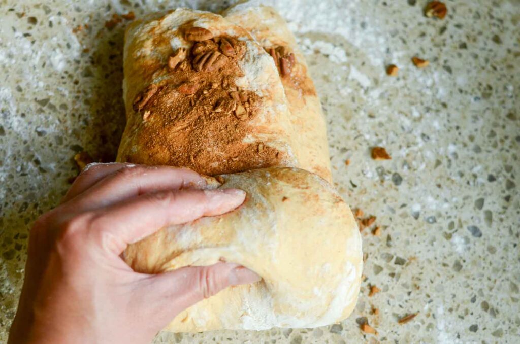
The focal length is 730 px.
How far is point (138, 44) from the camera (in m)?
0.481
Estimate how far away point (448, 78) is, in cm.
58.7
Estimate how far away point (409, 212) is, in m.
0.555
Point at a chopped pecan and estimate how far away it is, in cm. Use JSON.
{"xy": [209, 61], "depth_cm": 45.4}
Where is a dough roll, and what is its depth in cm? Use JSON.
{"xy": [250, 153], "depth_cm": 44.2}
